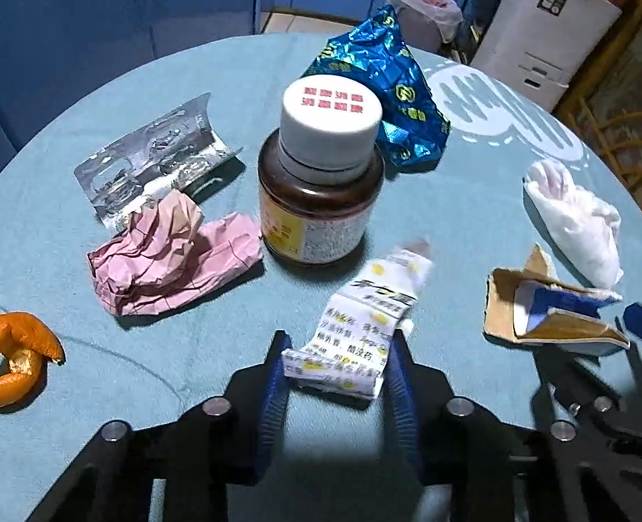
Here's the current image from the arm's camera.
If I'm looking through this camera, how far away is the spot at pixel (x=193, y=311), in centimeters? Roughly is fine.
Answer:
13 centimeters
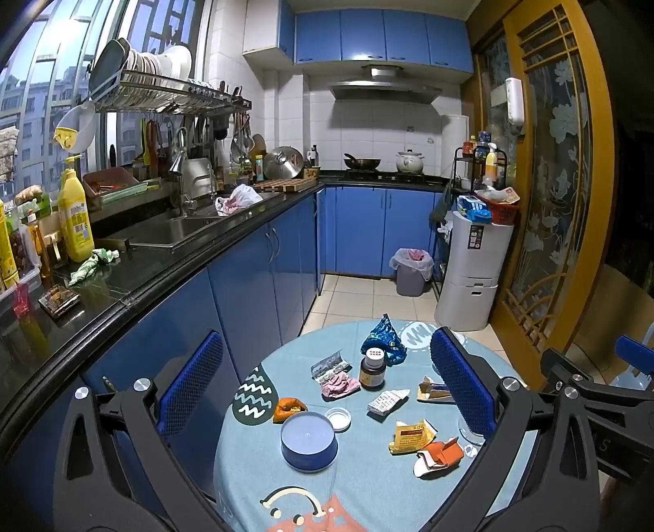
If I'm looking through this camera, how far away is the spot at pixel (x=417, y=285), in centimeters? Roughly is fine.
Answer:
176 centimeters
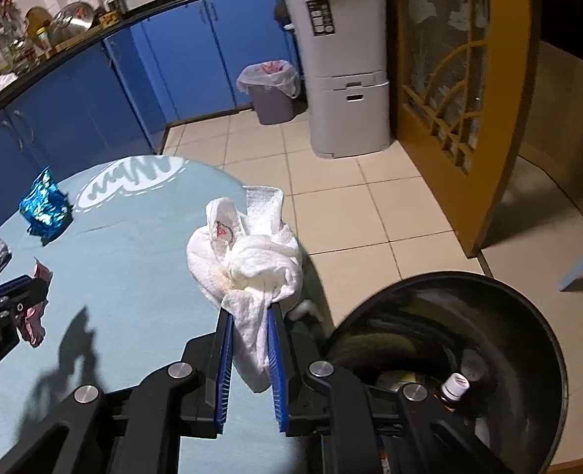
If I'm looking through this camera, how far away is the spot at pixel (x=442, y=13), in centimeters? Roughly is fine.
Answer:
63 centimeters
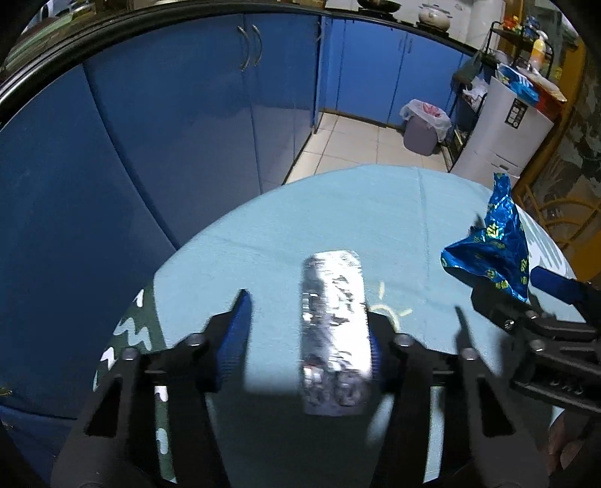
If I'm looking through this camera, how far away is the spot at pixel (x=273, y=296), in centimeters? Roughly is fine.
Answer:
13 centimeters
